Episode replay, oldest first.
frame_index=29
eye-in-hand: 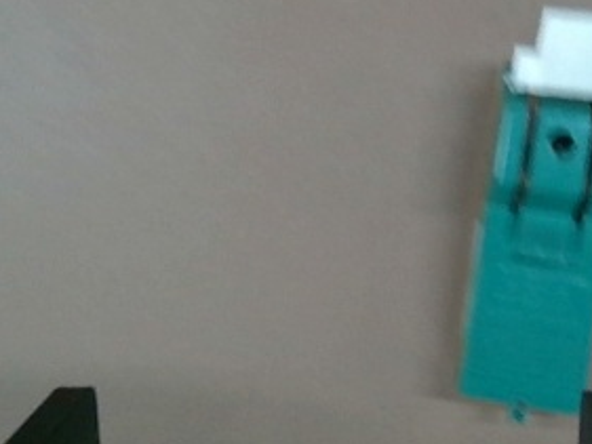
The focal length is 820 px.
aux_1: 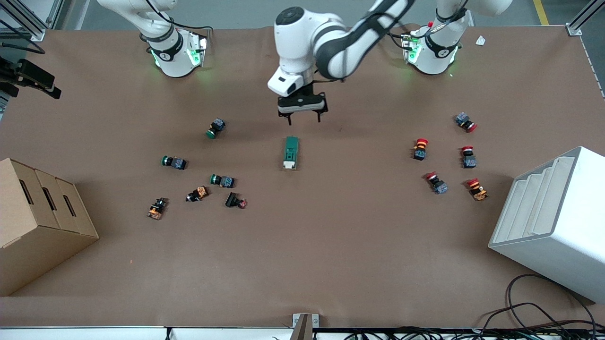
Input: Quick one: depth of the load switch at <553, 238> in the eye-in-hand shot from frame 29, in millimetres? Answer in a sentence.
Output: The distance from the camera to the load switch at <553, 238> in the eye-in-hand shot from frame 29 is 277mm.
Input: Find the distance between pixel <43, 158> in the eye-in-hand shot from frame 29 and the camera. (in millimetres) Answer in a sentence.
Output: The camera sees pixel <43, 158> in the eye-in-hand shot from frame 29 at a depth of 348mm.
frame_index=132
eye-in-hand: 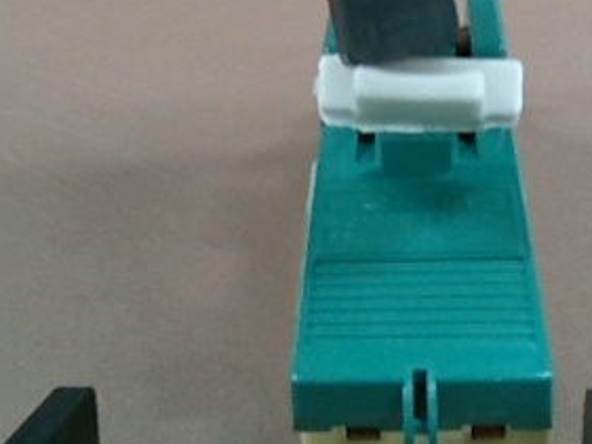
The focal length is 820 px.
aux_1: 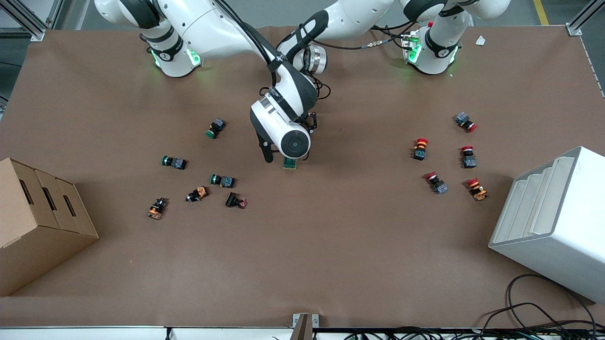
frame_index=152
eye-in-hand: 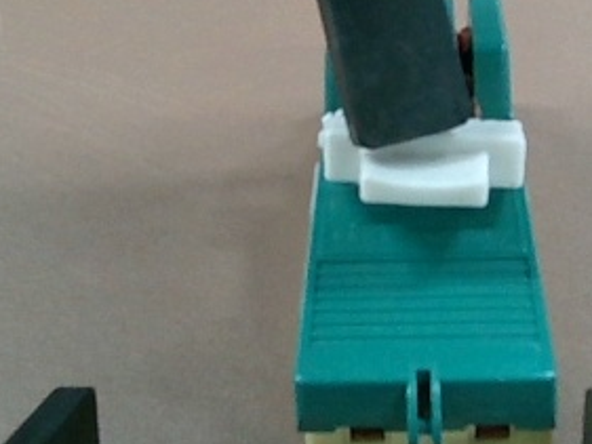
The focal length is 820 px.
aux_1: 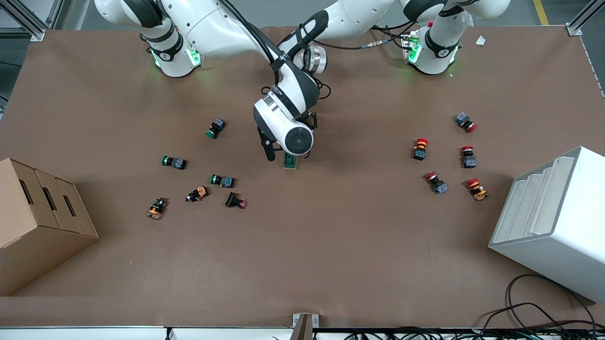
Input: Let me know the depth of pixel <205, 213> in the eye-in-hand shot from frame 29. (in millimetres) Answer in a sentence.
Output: The distance between the lens and pixel <205, 213> in the eye-in-hand shot from frame 29 is 335mm.
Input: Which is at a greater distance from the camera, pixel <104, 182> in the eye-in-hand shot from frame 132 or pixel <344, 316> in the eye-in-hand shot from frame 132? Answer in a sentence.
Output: Seen from the camera, of pixel <104, 182> in the eye-in-hand shot from frame 132 and pixel <344, 316> in the eye-in-hand shot from frame 132 the further one is pixel <104, 182> in the eye-in-hand shot from frame 132.
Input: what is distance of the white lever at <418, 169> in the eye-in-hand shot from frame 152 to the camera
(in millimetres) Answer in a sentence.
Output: The camera sees the white lever at <418, 169> in the eye-in-hand shot from frame 152 at a depth of 151mm.
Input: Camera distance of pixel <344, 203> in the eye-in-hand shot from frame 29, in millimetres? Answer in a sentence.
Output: From the lens, pixel <344, 203> in the eye-in-hand shot from frame 29 is about 325mm away.
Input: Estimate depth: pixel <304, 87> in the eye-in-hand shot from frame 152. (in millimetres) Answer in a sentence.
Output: Pixel <304, 87> in the eye-in-hand shot from frame 152 is at a depth of 256mm.
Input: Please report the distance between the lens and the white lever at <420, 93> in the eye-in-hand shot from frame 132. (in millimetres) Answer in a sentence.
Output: Looking through the camera, the white lever at <420, 93> in the eye-in-hand shot from frame 132 is about 146mm away.
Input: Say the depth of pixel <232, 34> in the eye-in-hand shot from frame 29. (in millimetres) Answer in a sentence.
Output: The range from the camera to pixel <232, 34> in the eye-in-hand shot from frame 29 is 334mm.
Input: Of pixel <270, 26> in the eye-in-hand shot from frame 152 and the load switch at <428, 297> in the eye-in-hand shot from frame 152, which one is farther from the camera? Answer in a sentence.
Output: Of the load switch at <428, 297> in the eye-in-hand shot from frame 152 and pixel <270, 26> in the eye-in-hand shot from frame 152, the one farther from the camera is pixel <270, 26> in the eye-in-hand shot from frame 152.
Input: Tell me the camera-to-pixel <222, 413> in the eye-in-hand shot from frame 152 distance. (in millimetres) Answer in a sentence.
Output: The distance between the lens and pixel <222, 413> in the eye-in-hand shot from frame 152 is 171mm.
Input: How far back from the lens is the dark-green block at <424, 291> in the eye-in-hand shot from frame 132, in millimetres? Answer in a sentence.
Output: Seen from the camera, the dark-green block at <424, 291> in the eye-in-hand shot from frame 132 lies at a depth of 147mm.
